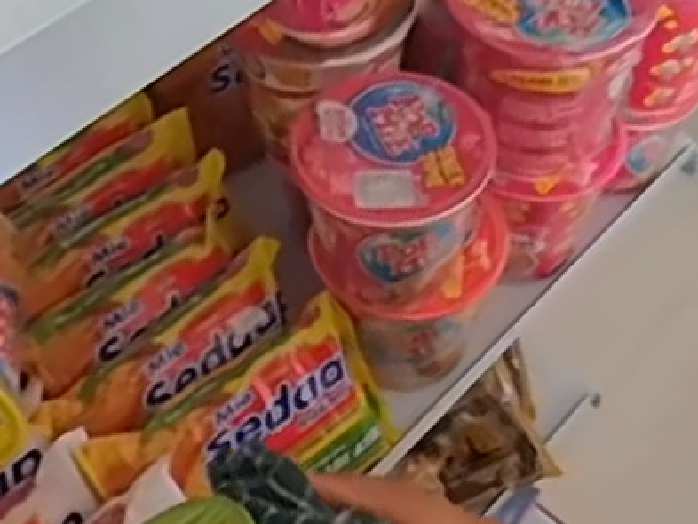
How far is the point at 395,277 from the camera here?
1.549 ft

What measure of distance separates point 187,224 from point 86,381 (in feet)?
0.353

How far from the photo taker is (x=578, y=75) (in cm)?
47.5

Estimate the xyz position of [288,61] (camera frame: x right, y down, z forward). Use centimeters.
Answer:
(-3.0, -10.2, 50.1)

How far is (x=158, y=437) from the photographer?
1.649ft

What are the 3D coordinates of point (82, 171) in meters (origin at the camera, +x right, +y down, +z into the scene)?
(-0.156, -0.055, 0.597)

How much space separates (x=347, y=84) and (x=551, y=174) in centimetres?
13.2

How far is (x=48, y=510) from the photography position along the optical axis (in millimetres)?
488

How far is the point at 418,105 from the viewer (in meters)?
0.477

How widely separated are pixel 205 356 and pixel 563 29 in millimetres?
252

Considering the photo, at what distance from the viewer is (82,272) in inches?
22.30

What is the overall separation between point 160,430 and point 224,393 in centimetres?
3.6

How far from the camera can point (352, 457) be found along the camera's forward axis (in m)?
0.550

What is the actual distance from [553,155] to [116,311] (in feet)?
0.829

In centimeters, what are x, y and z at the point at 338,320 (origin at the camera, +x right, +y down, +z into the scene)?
(-0.5, 3.0, 53.5)

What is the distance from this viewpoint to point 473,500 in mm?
964

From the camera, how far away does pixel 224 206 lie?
594 millimetres
